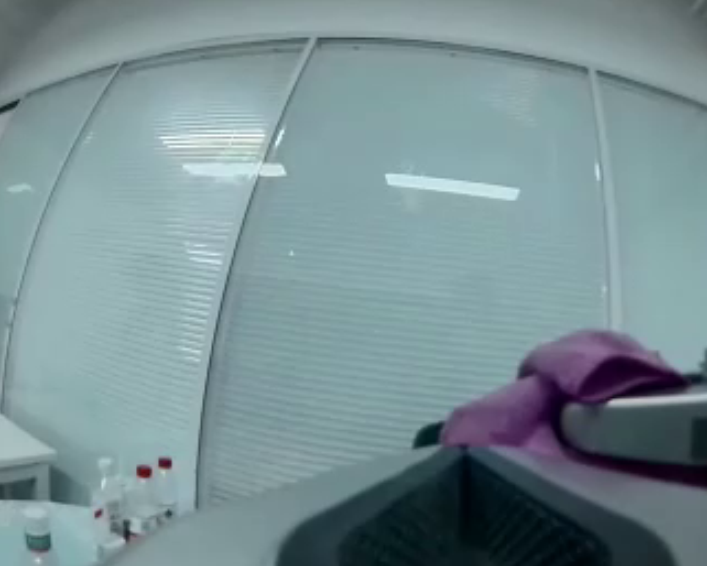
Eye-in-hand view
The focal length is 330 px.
### How far is point column 666, row 135 from where the picture was taken? No need to be exact.
83 cm

### How far is point column 327, row 133 from where the picture was taken? No need to be exact.
110 cm

### How far is point column 263, row 155 from where the picture was taken? No need to be exact.
112 cm

### How far is point column 258, row 133 from where the picture was taken? No need to be exact.
116 cm

